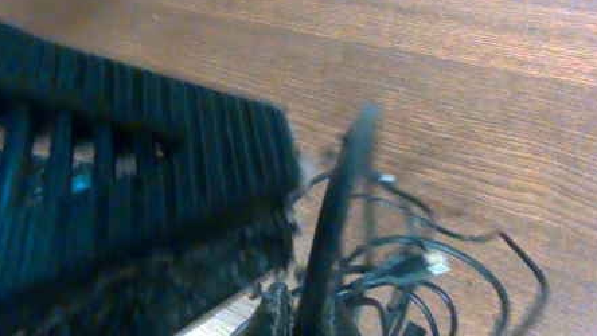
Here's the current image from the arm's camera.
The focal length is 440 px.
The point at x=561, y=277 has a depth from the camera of 11.3 inches.
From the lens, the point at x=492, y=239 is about 12.2 inches away.
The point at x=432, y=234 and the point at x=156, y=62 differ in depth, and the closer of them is the point at x=432, y=234.
